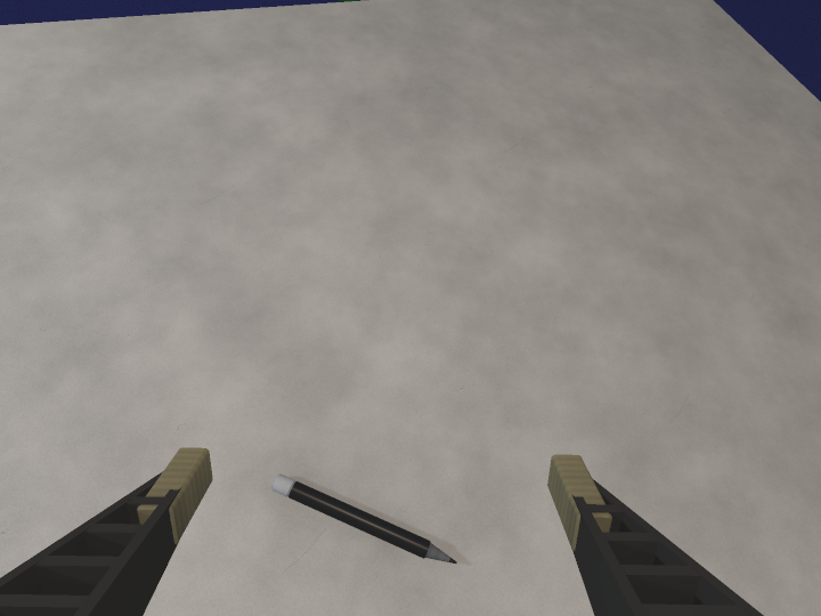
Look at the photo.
(1) Relative to where the hand is now, is the pen left or right?
Solution: left
(2) Where along the depth axis is the pen, counting from the camera (centimeters)? Digits only.
Solution: 24.3
(3) What's the left-right, up-down, front-back correction to get the jaws on the spot at (333, 183) (centimeters)?
Solution: left: 4.6, up: 4.2 and forward: 26.2
(4) How should I move, left or right, to get my gripper in line with the spot at (143, 120)?
Solution: left
(5) By how much, and which way, is the spot at (425, 461) off to the side of the gripper (centimeters)?
Solution: right: 1.6
(6) Along the approach vector, what's the offset from the TCP to the spot at (425, 461) (centimeters)? Digits only.
Solution: 12.0
